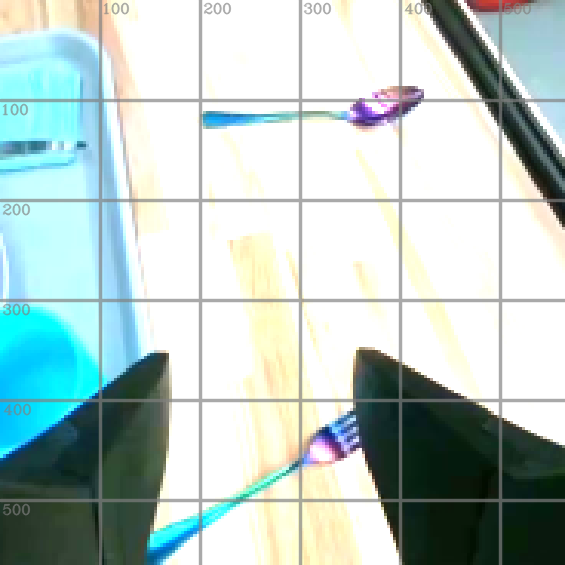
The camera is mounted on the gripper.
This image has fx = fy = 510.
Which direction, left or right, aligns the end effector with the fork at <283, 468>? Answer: right
